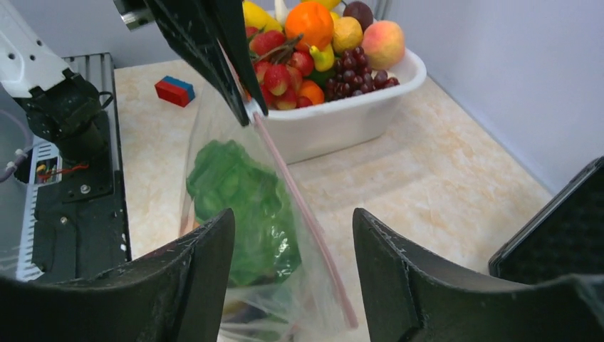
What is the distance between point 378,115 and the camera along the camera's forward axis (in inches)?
20.62

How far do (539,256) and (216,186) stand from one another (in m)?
0.414

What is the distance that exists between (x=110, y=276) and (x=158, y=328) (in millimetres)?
17

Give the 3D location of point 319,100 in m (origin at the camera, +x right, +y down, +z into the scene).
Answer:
(0.029, -0.124, 0.524)

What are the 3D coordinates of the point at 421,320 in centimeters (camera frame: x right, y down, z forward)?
(2.7, 3.3, 6.8)

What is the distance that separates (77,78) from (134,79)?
250 millimetres

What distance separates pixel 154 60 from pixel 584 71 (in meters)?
0.879

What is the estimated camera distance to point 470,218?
51.5 centimetres

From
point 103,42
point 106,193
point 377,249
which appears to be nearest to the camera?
point 377,249

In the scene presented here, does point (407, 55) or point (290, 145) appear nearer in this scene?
point (290, 145)

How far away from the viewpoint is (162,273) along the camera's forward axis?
0.074 meters

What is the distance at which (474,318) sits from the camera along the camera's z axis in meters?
0.049

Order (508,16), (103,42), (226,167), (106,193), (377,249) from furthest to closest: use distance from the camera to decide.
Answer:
(103,42) → (508,16) → (106,193) → (226,167) → (377,249)

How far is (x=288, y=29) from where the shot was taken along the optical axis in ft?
1.568

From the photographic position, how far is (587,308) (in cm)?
3.3

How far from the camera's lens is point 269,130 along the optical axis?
1.466ft

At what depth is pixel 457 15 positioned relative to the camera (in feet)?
2.243

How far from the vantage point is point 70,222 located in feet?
1.447

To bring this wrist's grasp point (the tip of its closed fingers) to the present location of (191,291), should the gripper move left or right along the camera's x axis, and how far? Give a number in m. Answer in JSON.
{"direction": "left", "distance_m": 0.028}

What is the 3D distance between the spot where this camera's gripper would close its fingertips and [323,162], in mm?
417

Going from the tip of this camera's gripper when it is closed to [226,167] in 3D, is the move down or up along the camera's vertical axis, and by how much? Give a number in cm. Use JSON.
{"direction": "up", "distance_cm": 2.5}

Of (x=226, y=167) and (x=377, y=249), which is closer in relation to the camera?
(x=377, y=249)

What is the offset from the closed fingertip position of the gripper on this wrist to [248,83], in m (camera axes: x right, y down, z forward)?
(-0.028, -0.074, 0.034)

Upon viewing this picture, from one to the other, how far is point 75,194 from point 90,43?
1.338ft

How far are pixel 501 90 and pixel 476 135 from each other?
0.341 ft

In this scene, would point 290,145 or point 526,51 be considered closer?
point 290,145

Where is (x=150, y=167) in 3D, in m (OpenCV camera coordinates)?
(-0.258, -0.010, 0.522)
